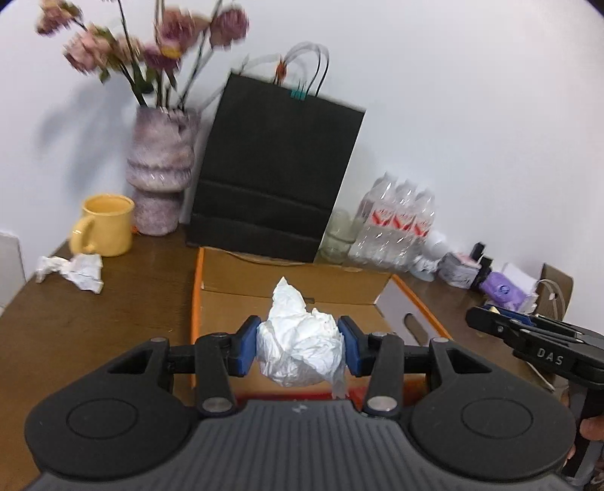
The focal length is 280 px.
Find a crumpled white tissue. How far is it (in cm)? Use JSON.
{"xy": [298, 348], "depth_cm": 11.7}
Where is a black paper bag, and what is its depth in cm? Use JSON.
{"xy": [276, 178], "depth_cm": 48.4}
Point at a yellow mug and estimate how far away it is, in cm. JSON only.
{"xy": [106, 225], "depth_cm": 35.8}
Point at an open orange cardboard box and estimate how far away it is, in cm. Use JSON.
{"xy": [339, 292], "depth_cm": 46.6}
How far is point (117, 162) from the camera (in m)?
0.502
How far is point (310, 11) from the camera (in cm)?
42.6
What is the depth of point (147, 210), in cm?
46.2
